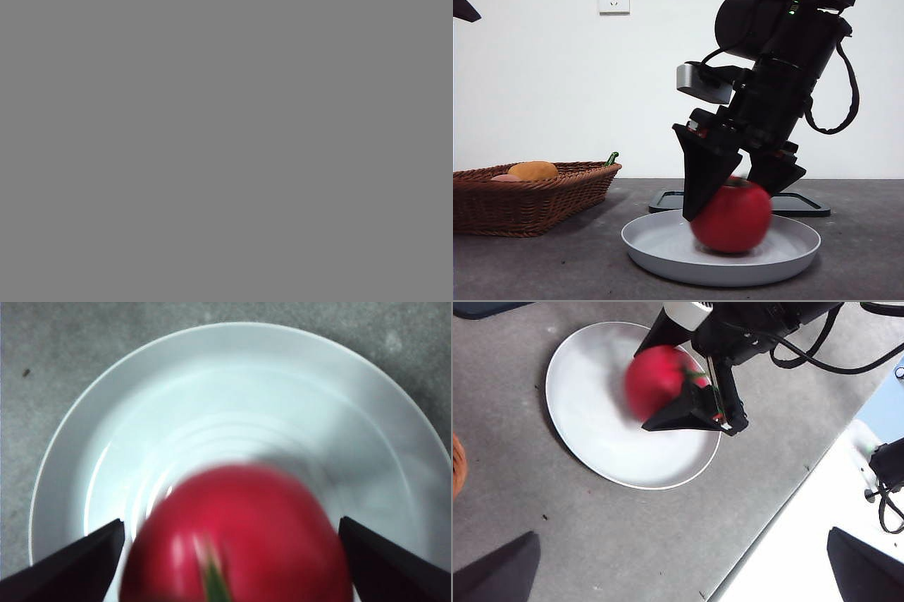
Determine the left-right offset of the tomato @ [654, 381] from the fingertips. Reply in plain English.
The side-to-side move that centers the gripper on the tomato @ [654, 381] is 2.8 centimetres left.
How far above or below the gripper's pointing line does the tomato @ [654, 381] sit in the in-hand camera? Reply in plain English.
According to the wrist camera, the tomato @ [654, 381] sits relative to the claw's center line at 0.4 centimetres up.
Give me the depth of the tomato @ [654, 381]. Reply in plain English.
The camera sees the tomato @ [654, 381] at a depth of 34.5 centimetres.
